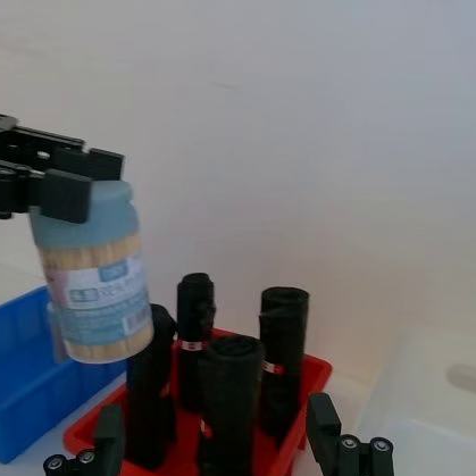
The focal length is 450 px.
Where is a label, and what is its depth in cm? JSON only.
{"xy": [101, 301], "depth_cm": 20.4}
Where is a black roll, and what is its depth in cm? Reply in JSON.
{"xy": [231, 360], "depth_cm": 32.5}
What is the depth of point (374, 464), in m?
0.13
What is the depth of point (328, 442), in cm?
14.4
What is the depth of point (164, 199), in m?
0.64
